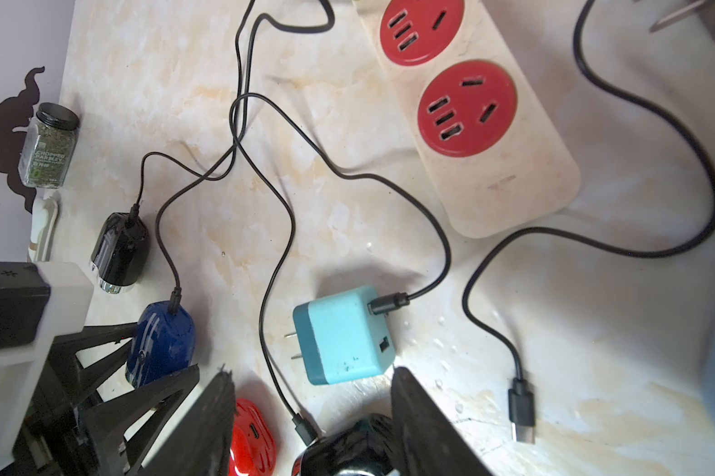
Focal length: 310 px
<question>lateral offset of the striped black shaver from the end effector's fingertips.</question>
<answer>right by 1.4 centimetres</answer>
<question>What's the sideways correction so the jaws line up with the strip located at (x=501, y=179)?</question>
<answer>right by 7.4 centimetres</answer>
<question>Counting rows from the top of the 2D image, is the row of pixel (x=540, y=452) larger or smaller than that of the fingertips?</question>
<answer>larger</answer>
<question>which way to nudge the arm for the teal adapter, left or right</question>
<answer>right</answer>
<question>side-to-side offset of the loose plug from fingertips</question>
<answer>right by 9.0 centimetres</answer>
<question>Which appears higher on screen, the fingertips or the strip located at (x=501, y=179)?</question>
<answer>the strip located at (x=501, y=179)</answer>
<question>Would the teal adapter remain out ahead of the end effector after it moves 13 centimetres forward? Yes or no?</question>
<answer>no</answer>
